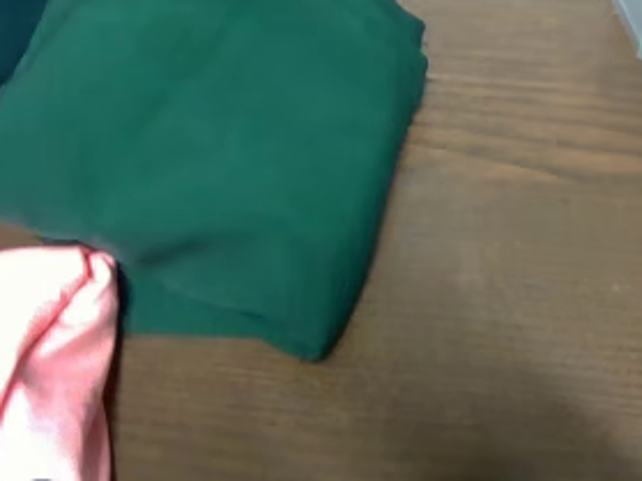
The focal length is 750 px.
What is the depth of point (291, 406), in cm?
24.4
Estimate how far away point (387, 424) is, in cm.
23.9
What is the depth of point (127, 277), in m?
0.250
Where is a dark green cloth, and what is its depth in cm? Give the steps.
Pixel: (187, 139)
Edge pixels: (23, 67), (383, 202)
Size in the image = √((383 - 23)² + (202 - 67)²) = 384 px
True size ≈ 12.3 cm
Depth = focal length × true size / size in the image = 750 × 12.3 / 384 = 24.0 cm
